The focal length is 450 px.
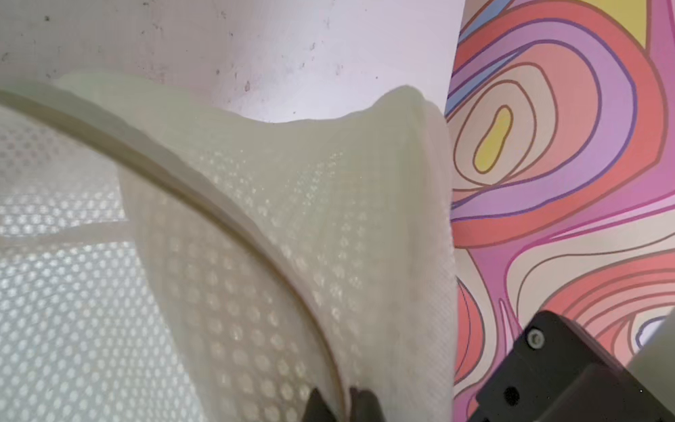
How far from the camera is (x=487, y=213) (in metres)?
0.64

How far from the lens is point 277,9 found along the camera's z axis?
0.918 feet

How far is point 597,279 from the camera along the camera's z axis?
0.57 m

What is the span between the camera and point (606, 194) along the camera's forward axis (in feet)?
1.75

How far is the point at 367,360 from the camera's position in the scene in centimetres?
9.6

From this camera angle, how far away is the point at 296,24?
298 mm

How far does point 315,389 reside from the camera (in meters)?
0.09

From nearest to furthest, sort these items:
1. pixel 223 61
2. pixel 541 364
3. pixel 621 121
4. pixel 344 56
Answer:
pixel 541 364 → pixel 223 61 → pixel 344 56 → pixel 621 121

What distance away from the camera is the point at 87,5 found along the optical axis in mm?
194

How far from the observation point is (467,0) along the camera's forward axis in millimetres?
564

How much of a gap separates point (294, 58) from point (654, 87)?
40.1 centimetres

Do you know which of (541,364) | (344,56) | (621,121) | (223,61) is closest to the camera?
(541,364)

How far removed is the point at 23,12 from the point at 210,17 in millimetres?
92

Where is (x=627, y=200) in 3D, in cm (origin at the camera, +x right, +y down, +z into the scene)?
(33.4, -1.3, 52.1)

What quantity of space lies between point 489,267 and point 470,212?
0.261 ft

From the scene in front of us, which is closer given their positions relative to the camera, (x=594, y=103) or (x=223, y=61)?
(x=223, y=61)

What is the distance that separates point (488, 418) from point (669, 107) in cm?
43.4

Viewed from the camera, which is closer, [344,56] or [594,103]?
[344,56]

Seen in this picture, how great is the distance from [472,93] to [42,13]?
0.52 meters

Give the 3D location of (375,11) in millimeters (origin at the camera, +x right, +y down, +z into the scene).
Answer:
(32, -156, 363)

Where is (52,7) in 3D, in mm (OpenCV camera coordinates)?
(-120, -80, 184)

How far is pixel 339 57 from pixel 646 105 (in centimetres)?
35.5
